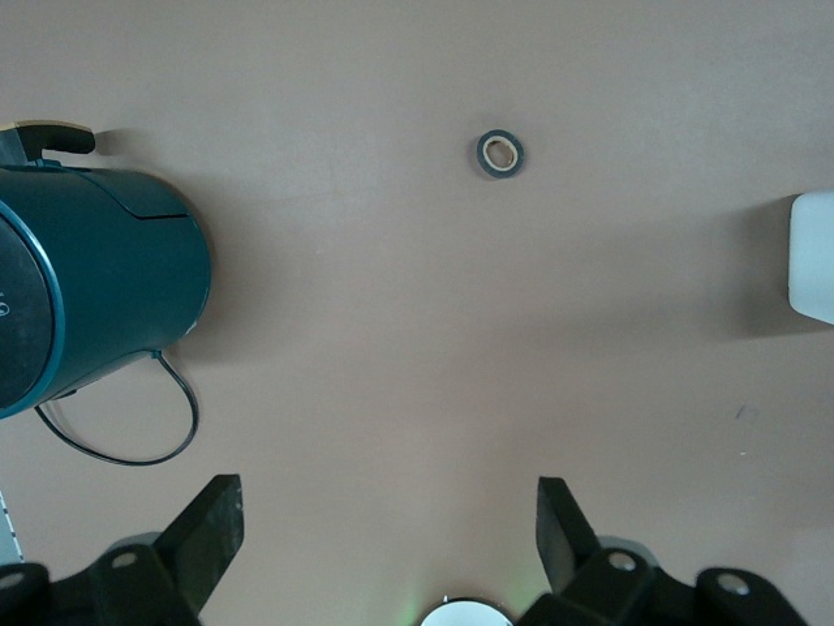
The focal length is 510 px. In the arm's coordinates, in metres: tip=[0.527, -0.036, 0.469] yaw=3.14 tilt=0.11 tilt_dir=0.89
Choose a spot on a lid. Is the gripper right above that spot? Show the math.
Lid: pixel (24, 294)
Where the gripper would land: (439, 301)
Offset right in the image ≈ -0.316 m
Offset up in the image ≈ 0.046 m
Image right, in the arm's axes = (cos(yaw), sin(yaw)) = (cos(3.14), sin(3.14)) = (-1.000, 0.002)
Image up, in the arm's axes = (-sin(yaw), cos(yaw)) = (-0.002, -1.000)
Move = offset right × image right + offset up × image up = -0.316 × (-1.000, 0.002) + 0.046 × (-0.002, -1.000) = (0.316, -0.047) m
Target = tip + move = (0.527, -0.036) + (0.316, -0.047) = (0.843, -0.083) m
Length of the move = √(0.316² + (-0.047)²) = 0.319 m
Lined up (within 0.02 m)? 0.319 ≥ 0.02, so no
